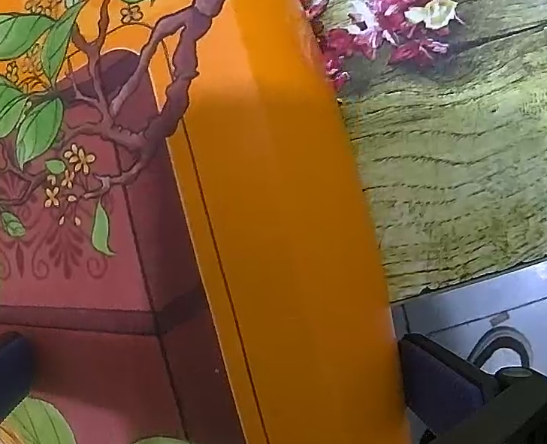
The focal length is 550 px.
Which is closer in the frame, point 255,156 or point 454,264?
point 255,156

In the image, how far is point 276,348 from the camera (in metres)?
0.105

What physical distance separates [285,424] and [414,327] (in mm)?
50

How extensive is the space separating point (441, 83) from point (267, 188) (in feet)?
0.204

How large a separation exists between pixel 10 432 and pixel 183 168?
3.52 inches

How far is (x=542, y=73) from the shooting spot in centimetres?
12.9

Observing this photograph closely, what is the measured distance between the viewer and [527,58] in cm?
13.0

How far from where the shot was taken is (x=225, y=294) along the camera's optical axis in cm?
10.7

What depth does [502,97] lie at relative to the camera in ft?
0.435

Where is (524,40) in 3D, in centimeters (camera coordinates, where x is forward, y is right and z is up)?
(13.0, 6.6, 4.6)

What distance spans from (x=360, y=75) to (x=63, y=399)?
112mm

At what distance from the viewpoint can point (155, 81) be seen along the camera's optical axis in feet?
0.367

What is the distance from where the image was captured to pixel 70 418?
12.4 cm

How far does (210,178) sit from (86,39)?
46mm

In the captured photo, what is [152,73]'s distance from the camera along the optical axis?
112mm

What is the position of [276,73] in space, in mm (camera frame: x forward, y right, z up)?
(109, 1, 29)

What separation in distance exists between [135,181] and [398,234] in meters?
0.068

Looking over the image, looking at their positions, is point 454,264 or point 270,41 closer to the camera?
point 270,41

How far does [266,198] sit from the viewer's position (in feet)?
0.347

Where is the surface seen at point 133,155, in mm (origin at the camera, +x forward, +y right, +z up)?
(114, -29, 14)

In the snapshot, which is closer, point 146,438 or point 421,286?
point 146,438
